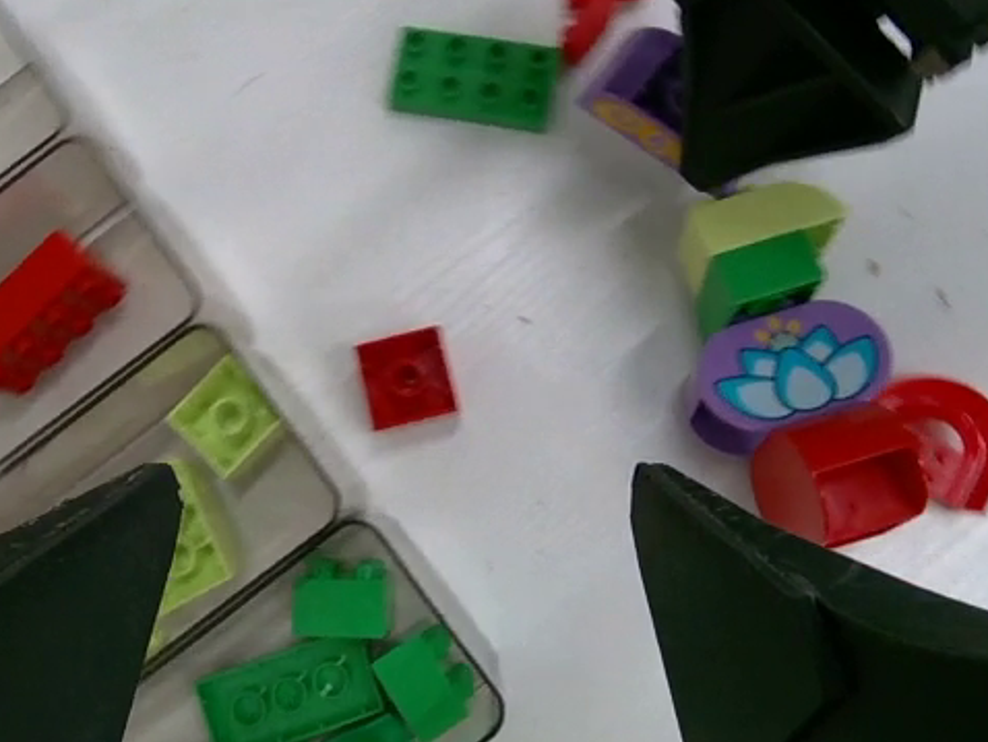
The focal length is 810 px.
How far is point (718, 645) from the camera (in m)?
0.104
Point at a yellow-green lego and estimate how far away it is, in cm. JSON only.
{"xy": [757, 215], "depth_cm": 26.5}
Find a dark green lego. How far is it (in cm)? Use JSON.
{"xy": [457, 77], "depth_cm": 30.8}
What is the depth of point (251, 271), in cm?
31.9
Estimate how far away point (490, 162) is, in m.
0.316
